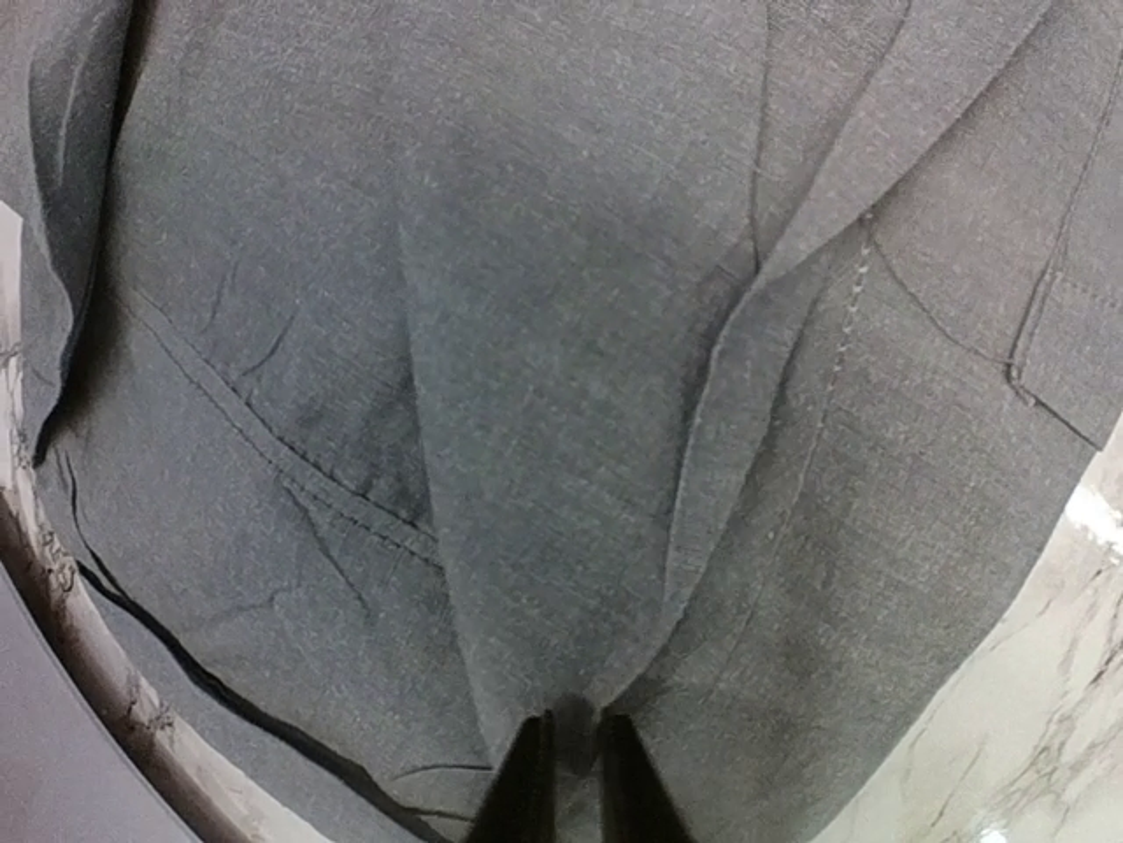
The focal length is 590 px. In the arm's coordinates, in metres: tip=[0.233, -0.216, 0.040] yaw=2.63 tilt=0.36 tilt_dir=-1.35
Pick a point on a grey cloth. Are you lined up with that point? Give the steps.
Grey cloth: pixel (644, 359)
Going straight down, the gripper lands at: (599, 689)
Error right in the picture ≈ 0.009 m
Error up in the picture ≈ 0.064 m
Picture right, in the arm's axes = (cos(yaw), sin(yaw)) = (cos(2.63), sin(2.63)) = (-0.872, 0.490)
Picture up, in the arm's axes = (-sin(yaw), cos(yaw)) = (-0.490, -0.872)
Move = error right × picture right + error up × picture up = 0.009 × (-0.872, 0.490) + 0.064 × (-0.490, -0.872) = (-0.039, -0.051) m
Target = tip + move = (0.233, -0.216) + (-0.039, -0.051) = (0.194, -0.267) m
Distance to move = √((-0.039)² + (-0.051)²) = 0.064 m
Lined up (within 0.02 m)? 0.064 ≥ 0.02, so no
